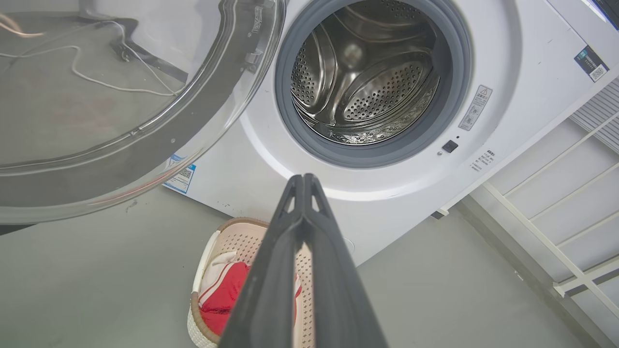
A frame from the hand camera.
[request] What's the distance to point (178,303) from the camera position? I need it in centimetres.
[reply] 47.7 cm
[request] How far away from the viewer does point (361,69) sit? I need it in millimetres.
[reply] 777 mm
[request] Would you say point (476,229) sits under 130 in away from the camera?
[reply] yes
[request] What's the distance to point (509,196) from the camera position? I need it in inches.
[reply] 59.9 in
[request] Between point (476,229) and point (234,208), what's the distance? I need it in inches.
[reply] 64.4 in
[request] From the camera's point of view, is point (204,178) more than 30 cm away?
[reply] yes
